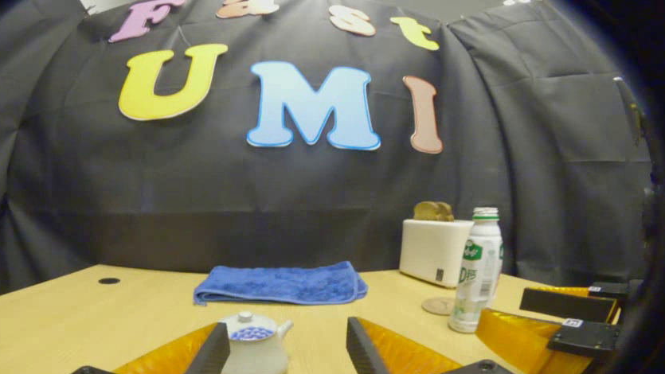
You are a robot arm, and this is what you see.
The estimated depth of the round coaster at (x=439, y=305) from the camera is 40.4 centimetres.
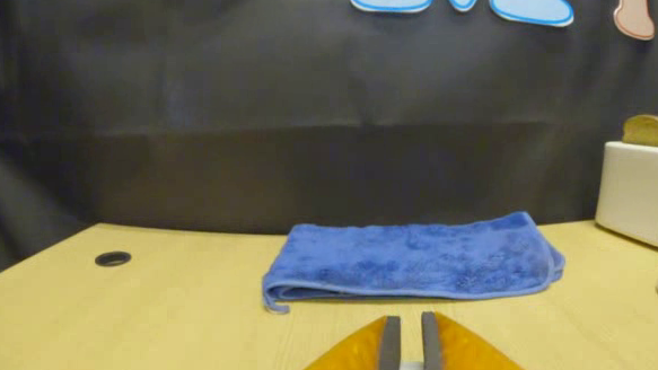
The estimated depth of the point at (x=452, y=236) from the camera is 45.6 centimetres.
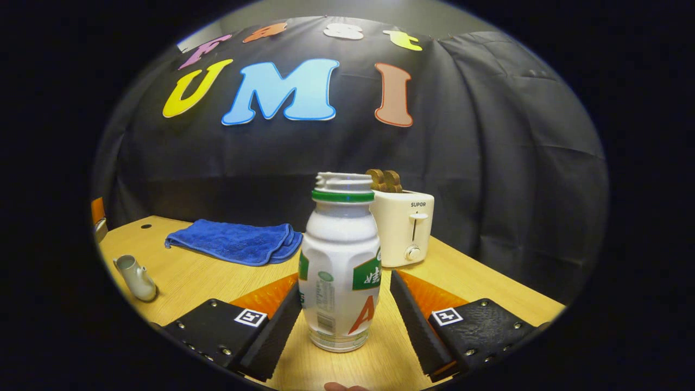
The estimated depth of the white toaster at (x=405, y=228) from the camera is 29.7 centimetres.
